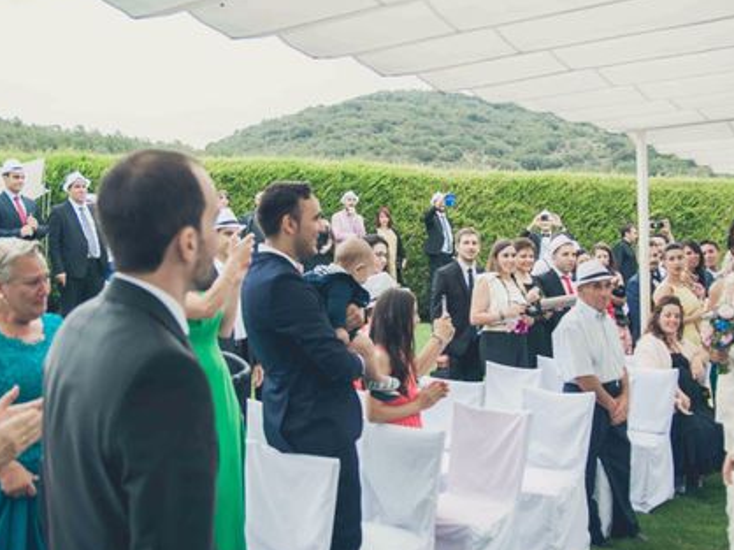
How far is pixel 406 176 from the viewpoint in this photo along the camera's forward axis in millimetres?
18589

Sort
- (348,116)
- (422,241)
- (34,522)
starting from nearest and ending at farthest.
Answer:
1. (34,522)
2. (422,241)
3. (348,116)

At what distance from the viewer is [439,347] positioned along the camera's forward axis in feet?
15.4

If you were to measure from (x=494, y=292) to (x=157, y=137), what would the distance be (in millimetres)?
74296

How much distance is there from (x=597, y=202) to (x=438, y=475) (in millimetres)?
17590

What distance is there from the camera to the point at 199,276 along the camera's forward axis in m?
1.60

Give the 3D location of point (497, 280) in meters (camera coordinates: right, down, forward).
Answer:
(1.12, 0.04, 7.17)

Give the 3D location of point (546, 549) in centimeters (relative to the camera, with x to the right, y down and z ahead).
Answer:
(99, 151, 465)

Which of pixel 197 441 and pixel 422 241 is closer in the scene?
pixel 197 441

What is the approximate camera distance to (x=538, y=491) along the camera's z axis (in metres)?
4.70

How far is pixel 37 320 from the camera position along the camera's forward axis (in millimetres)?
3128

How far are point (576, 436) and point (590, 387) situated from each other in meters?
0.35

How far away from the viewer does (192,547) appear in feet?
4.61

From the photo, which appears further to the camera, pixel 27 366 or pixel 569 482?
pixel 569 482

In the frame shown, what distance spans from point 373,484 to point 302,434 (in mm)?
784

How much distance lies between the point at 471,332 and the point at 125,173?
20.6 ft

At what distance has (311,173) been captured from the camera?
707 inches

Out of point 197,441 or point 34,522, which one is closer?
point 197,441

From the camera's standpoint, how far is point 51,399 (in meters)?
1.59

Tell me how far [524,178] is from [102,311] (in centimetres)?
1884

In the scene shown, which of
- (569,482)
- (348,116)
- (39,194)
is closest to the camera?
(569,482)

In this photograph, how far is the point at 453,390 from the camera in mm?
5353

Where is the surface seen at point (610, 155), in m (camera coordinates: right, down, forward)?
(15.72, -7.71, 53.90)
